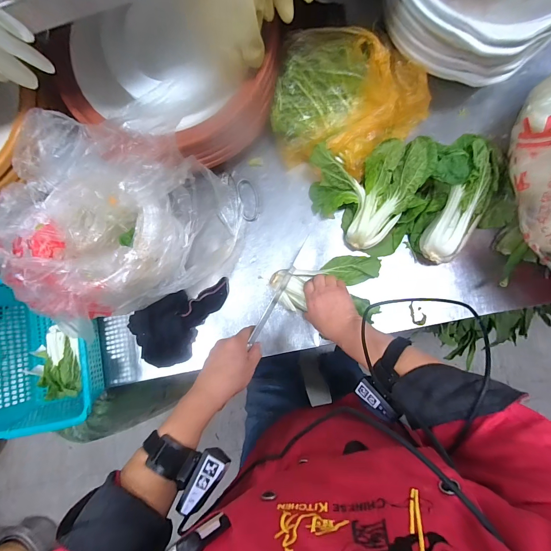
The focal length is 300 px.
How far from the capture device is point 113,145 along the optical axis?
41.6 centimetres

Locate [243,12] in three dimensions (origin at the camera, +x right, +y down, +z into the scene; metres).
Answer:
(-0.039, -0.326, 0.369)

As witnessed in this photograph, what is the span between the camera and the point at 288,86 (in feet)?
1.644

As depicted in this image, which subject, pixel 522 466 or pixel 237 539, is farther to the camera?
pixel 522 466

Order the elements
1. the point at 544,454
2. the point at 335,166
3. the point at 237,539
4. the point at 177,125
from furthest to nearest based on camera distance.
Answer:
the point at 335,166, the point at 177,125, the point at 544,454, the point at 237,539

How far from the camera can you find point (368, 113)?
51.0 cm

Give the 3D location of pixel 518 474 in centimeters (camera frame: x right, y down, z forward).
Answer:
(20.0, 16.3, 24.5)

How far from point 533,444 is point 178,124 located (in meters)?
0.528

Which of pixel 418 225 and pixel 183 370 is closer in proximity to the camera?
pixel 418 225

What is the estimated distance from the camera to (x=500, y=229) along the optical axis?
54.7 centimetres

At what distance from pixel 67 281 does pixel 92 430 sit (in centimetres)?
67.6

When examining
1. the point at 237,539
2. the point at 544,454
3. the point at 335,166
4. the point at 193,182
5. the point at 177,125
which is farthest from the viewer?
the point at 193,182

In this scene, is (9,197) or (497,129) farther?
(497,129)

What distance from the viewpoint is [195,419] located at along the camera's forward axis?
14.63 inches

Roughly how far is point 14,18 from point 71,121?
143 millimetres

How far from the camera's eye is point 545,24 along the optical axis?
0.412m

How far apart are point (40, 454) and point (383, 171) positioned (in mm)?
1929

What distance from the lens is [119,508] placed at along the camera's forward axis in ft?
1.007

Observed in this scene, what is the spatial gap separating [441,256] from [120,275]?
0.532 metres

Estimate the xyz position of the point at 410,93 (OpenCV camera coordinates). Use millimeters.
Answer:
(237, -321, 525)

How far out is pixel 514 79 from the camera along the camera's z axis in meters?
0.559

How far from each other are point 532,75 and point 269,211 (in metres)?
0.537

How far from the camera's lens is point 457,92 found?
0.572 metres
